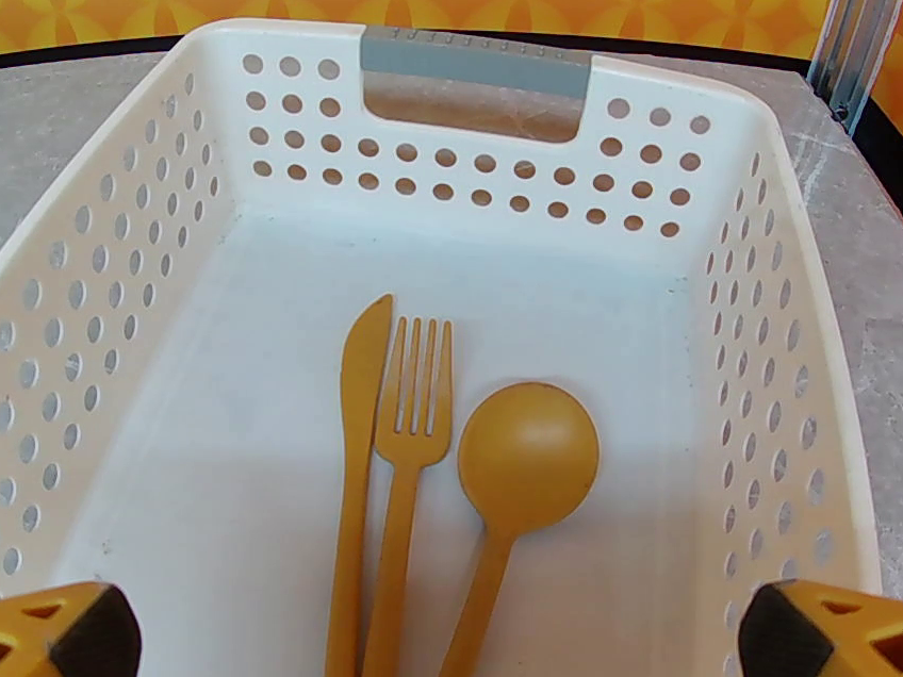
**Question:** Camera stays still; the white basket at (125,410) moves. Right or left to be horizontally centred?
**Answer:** right

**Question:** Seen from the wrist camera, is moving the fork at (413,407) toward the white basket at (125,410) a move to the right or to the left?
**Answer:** left

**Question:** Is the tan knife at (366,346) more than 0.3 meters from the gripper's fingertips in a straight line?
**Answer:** No

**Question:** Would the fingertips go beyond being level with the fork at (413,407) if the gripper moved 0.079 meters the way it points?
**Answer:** No

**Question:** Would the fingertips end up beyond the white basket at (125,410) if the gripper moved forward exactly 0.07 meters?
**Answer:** No

